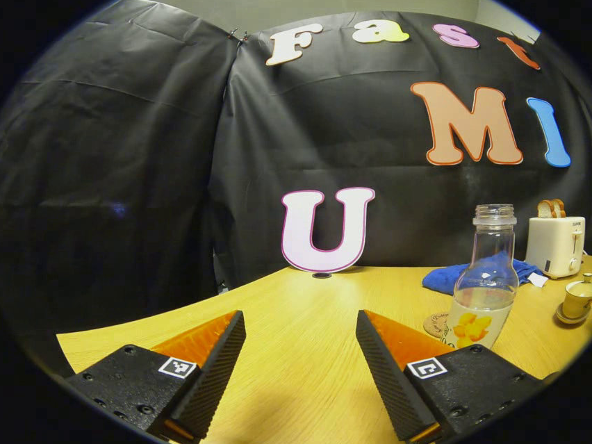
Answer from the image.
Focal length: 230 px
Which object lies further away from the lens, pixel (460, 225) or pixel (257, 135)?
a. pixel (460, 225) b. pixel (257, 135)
b.
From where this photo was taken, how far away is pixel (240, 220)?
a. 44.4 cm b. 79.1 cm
b.
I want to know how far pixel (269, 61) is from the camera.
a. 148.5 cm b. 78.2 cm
b.
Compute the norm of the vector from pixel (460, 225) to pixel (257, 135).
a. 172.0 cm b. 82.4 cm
b.
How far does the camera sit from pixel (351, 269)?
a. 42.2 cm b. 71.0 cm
b.
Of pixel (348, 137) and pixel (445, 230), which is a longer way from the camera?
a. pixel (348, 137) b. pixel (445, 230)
a.
